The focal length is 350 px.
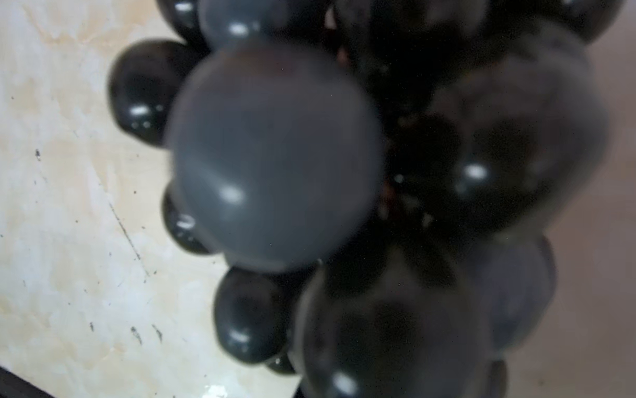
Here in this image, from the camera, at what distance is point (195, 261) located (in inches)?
5.42

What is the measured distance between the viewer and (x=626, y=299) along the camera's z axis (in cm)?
7.0

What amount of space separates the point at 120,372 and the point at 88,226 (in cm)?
6.2

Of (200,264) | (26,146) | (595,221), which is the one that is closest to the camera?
(595,221)

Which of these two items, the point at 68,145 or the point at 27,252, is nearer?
the point at 68,145

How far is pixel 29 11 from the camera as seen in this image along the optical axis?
0.163 metres

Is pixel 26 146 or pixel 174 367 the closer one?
pixel 174 367

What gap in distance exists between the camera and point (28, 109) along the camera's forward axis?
17.6cm

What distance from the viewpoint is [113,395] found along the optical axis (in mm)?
182

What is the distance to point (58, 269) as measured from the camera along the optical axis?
0.614 ft

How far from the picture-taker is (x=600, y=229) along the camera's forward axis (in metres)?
0.070

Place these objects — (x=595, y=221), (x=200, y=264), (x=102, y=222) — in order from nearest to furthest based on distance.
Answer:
(x=595, y=221), (x=200, y=264), (x=102, y=222)

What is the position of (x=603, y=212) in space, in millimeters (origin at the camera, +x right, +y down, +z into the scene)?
(62, 3, 69)

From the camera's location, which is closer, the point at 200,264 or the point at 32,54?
the point at 200,264

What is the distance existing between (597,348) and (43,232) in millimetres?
224

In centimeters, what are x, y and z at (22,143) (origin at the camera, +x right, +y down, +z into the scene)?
(-13.9, -2.6, 18.4)

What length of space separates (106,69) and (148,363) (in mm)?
112

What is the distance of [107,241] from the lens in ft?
0.535

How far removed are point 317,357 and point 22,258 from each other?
21.6cm

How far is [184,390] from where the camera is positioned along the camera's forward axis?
0.507ft

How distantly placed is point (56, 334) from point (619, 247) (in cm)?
23.6

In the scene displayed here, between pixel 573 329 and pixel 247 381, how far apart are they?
0.106 m

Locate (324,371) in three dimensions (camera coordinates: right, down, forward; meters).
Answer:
(0.001, 0.019, 0.045)
